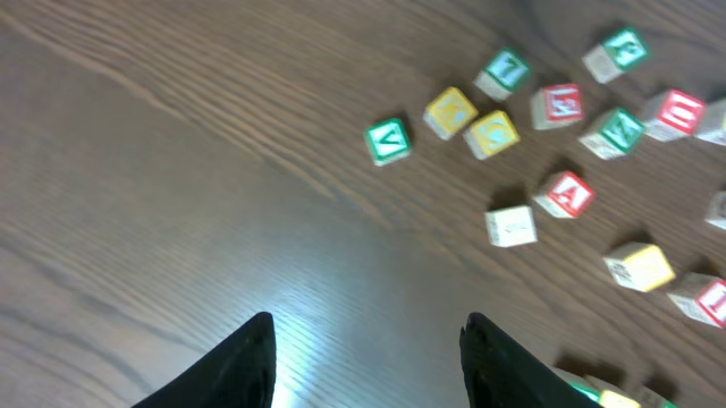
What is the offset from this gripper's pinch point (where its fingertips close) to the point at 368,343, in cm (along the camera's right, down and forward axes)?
(0.3, 9.5, 24.3)

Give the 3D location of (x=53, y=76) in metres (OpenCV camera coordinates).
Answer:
(-0.307, -0.126, 0.359)

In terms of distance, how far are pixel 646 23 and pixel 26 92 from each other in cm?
59.9

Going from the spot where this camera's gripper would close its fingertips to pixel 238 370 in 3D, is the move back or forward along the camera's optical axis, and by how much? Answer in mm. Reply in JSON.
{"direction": "back", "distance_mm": 23}

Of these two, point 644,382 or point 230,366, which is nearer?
point 230,366

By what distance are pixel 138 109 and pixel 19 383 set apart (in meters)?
0.285

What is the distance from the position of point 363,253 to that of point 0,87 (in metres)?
0.393

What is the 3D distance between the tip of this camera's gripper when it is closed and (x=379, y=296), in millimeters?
250

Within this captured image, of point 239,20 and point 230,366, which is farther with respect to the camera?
point 239,20

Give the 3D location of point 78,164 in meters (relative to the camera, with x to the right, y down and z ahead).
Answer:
(-0.279, -0.039, 0.355)

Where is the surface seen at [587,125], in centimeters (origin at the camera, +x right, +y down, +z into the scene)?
(20.5, -7.3, 33.8)

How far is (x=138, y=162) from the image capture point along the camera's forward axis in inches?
13.88

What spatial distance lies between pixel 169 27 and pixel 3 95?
0.177m

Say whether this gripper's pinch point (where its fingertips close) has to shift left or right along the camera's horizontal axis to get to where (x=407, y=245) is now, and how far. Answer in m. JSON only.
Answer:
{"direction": "right", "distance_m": 0.040}

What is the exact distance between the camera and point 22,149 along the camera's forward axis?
357 mm

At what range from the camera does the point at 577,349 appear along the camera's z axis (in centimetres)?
33.2

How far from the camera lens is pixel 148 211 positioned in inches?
13.80

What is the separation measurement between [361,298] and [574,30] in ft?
1.052

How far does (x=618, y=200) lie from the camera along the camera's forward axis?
33.5 centimetres

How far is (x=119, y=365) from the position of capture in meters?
0.346

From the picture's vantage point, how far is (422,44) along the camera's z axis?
0.347 meters

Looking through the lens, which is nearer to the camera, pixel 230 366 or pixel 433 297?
pixel 230 366

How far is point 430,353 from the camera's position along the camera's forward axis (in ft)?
1.103

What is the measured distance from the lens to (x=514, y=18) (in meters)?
0.345

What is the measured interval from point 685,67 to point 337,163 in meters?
0.335
